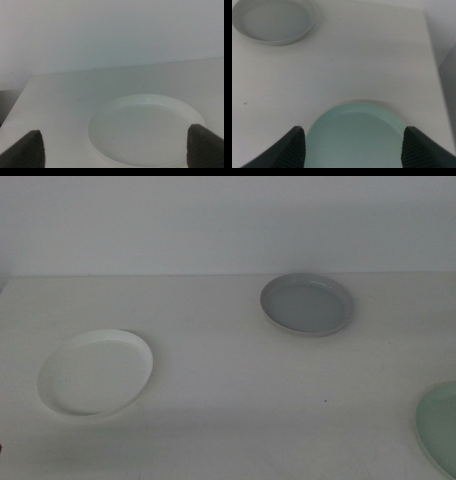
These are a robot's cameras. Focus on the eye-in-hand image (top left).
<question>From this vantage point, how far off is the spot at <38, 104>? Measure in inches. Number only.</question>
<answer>20.1</answer>
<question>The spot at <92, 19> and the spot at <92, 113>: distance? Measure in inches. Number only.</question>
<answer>10.0</answer>
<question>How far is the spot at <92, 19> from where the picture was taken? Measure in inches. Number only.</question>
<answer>23.2</answer>
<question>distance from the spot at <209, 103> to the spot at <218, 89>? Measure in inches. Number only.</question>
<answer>2.6</answer>
